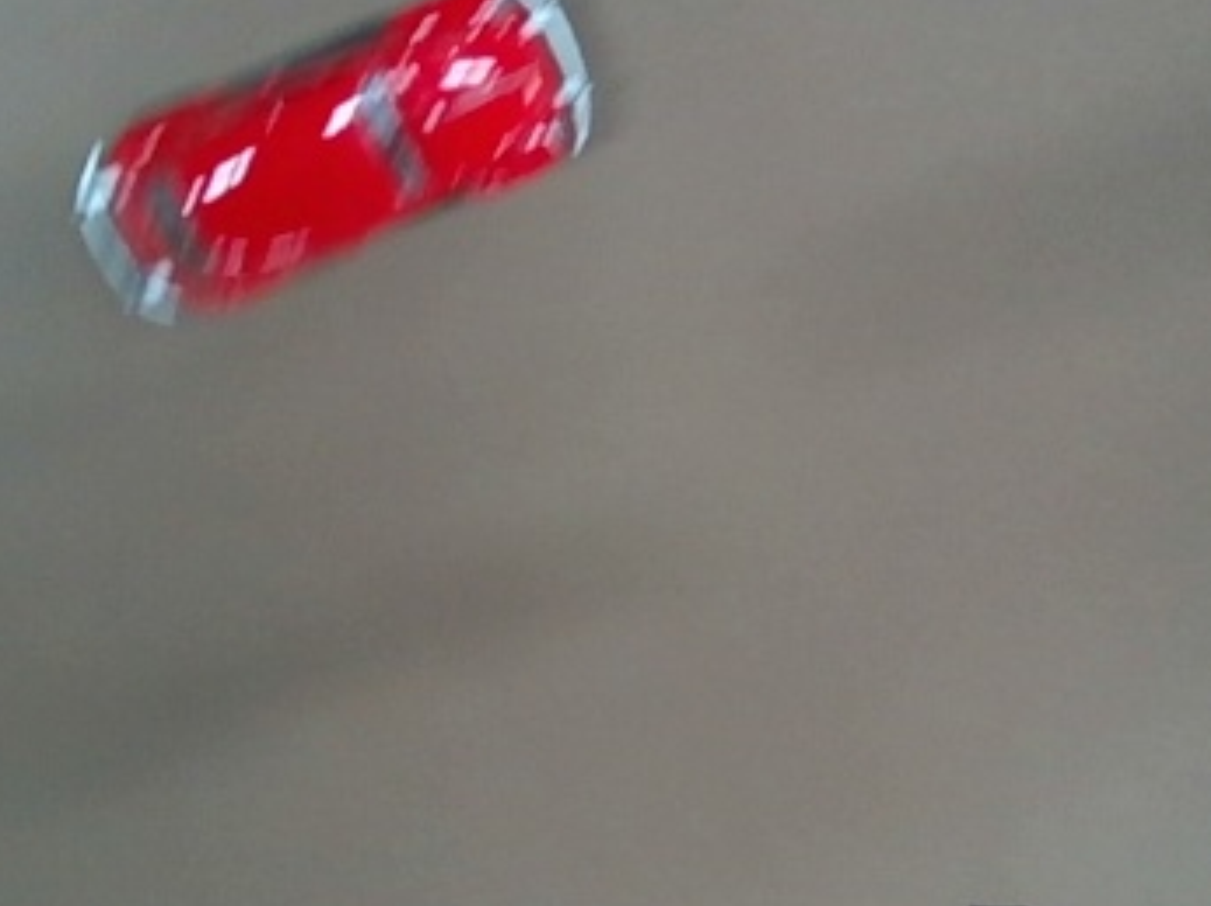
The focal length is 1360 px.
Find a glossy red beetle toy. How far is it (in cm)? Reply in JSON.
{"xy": [264, 176], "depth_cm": 29.6}
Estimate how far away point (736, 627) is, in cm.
38.1
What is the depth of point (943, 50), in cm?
32.7
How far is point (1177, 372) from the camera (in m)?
0.366
